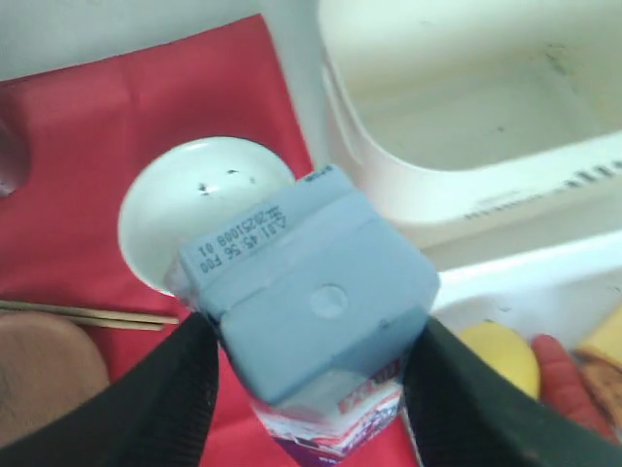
[request] distance from camera to point (455, 431)?
[reply] 8.5 cm.
[request] Camera-to-point (25, 307) range?
[reply] Point (25, 307) sits about 37.1 cm away.
[request] From the viewpoint of this shot, is point (267, 144) under 20 cm away?
[reply] no
[request] What's the distance from my viewpoint to point (278, 255)?
[reply] Looks like 10.2 cm.
[request] What's the camera's distance to point (282, 163)?
[reply] Close to 36.1 cm.
